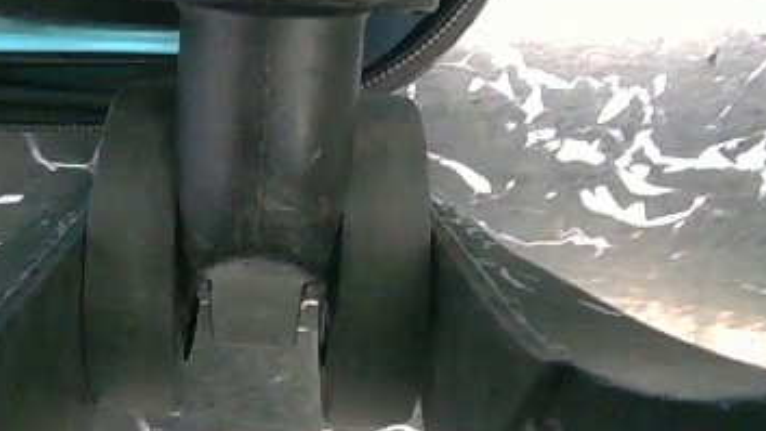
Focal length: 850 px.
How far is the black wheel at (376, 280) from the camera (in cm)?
12.4
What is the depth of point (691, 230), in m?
0.289
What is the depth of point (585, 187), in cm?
29.2
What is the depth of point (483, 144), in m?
0.295
